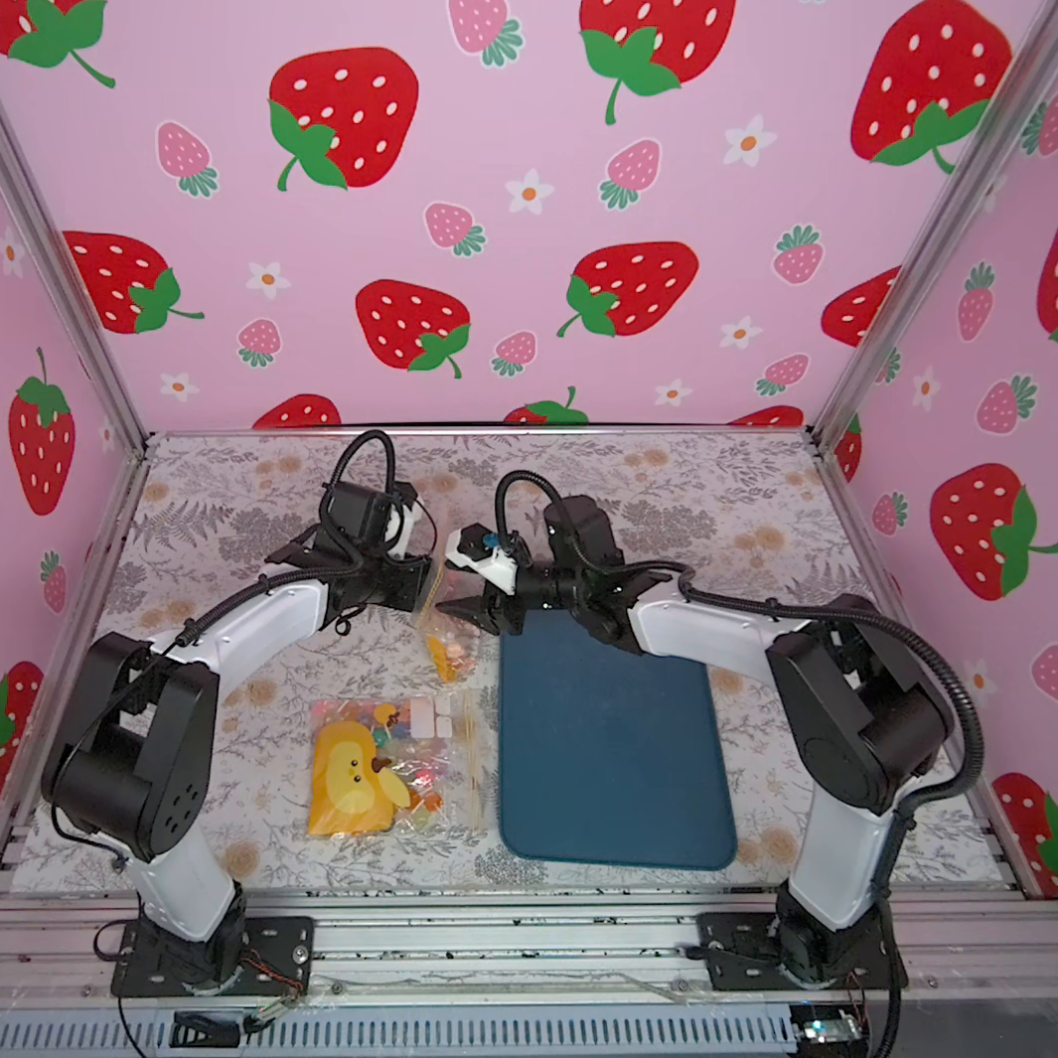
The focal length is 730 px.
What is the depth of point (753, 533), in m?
1.115
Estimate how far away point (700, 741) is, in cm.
89.8
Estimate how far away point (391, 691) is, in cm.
95.3
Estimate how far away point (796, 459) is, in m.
1.218
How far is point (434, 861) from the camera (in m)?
0.819
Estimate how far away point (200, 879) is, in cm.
60.3
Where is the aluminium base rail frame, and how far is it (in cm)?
(655, 958), 76.5 cm
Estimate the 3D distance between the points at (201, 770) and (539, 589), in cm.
41.9
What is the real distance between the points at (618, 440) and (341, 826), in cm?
75.9
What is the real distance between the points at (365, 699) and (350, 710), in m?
0.027
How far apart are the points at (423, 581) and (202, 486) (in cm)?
52.3
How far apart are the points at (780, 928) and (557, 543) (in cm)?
41.4
